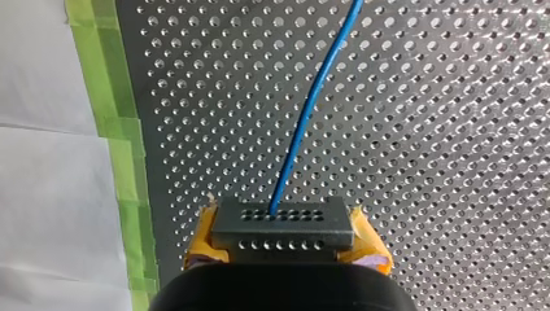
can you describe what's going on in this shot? a blue cable runs down from the top of the view to a dark grey piece with rows of holes, held at the bottom between orange-yellow gripper parts. behind it is a shiny perforated metal panel. along the left there's a strip of green tape next to a plain white area.
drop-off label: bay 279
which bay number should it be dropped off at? bay 279
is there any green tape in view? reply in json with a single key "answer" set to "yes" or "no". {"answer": "yes"}
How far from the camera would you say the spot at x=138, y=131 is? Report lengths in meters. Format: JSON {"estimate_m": 0.429}
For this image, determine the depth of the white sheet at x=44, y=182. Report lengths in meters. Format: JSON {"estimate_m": 0.483}
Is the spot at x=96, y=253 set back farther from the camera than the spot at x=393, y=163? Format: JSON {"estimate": true}
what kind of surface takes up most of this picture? a grey metal sheet full of small holes
